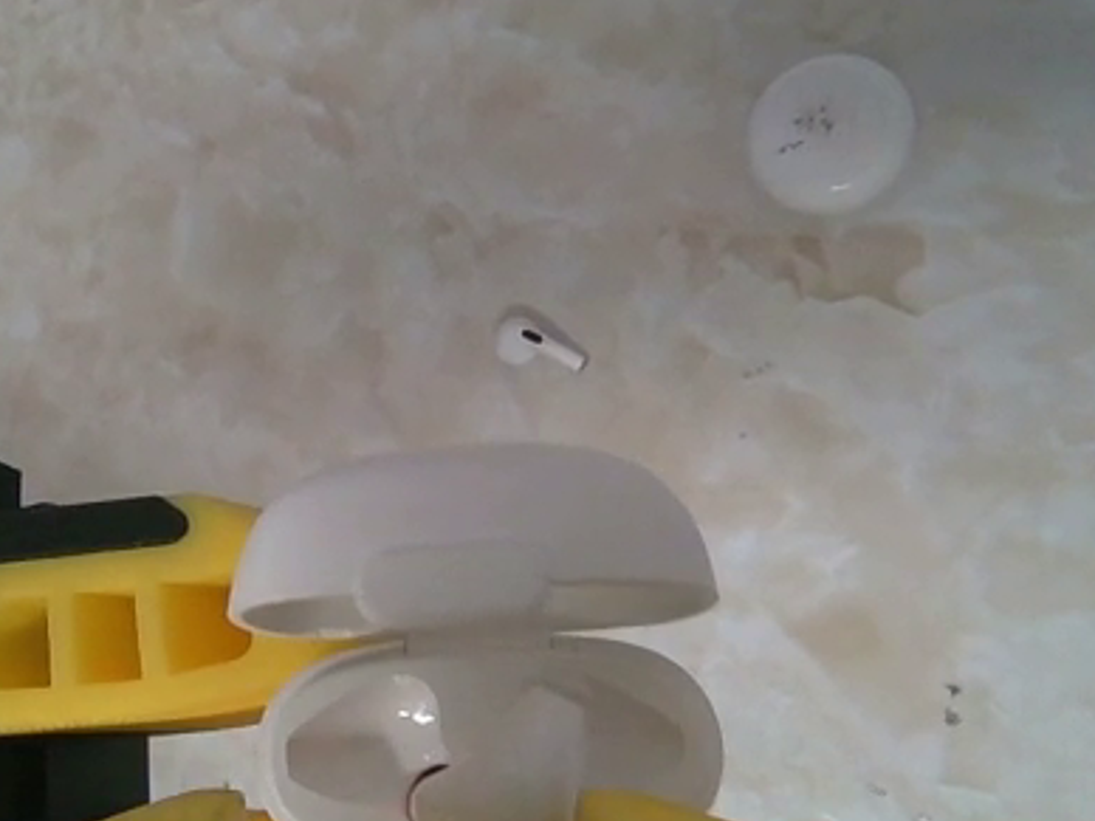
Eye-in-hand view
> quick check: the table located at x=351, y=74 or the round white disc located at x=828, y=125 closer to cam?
round white disc
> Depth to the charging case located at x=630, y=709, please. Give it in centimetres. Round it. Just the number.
10
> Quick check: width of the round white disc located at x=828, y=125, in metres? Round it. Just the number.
0.05
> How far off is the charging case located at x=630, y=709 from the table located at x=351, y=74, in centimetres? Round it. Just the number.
38
